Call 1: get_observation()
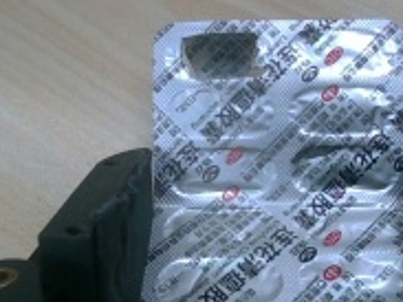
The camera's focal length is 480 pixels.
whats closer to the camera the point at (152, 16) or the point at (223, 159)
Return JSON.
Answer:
{"value": "point at (223, 159)"}
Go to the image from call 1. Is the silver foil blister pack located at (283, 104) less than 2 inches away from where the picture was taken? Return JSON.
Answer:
{"value": false}
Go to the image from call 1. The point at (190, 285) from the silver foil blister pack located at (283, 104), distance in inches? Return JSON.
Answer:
{"value_in": 1.4}
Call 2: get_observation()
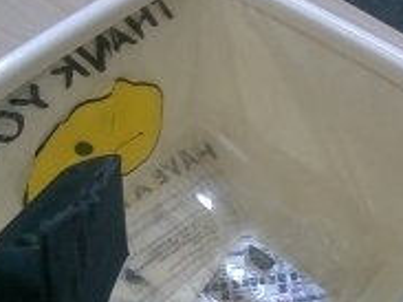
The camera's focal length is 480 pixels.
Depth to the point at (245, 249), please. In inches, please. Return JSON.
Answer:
{"value_in": 11.0}
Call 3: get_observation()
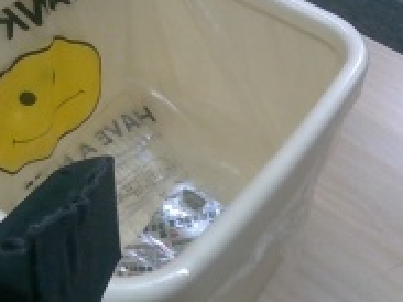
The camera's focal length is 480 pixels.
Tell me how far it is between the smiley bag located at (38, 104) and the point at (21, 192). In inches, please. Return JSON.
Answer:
{"value_in": 2.1}
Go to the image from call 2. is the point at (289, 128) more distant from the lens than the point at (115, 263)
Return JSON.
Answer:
{"value": true}
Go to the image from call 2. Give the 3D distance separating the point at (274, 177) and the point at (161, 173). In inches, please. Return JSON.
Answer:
{"value_in": 2.6}
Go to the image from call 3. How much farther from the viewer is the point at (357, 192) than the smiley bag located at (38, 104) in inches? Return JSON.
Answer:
{"value_in": 2.3}
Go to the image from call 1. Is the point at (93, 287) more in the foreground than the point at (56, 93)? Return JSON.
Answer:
{"value": true}
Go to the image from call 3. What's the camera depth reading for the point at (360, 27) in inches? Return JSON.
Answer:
{"value_in": 56.1}
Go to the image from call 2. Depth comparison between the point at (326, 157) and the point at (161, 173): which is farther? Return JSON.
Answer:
{"value": "point at (161, 173)"}
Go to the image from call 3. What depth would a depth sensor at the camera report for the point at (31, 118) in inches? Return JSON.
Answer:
{"value_in": 10.4}
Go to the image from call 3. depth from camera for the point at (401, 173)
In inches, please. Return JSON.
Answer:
{"value_in": 13.0}
